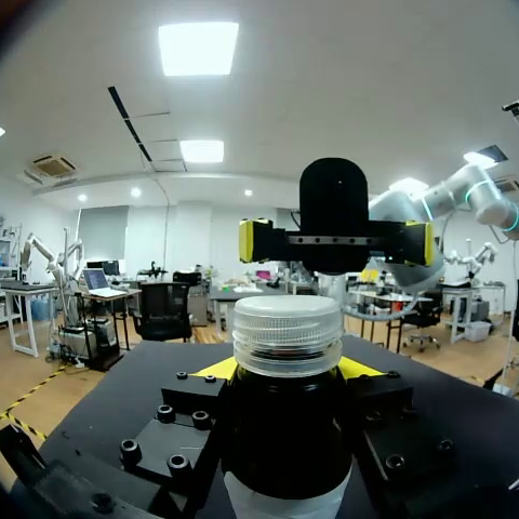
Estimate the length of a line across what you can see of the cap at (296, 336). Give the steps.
True span ≈ 4.3 cm
Edges: (233, 336), (342, 336)
Span in the image = 342 - 233 = 109 px
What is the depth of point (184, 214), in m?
3.841
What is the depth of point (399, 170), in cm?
283.7
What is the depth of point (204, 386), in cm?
7.7
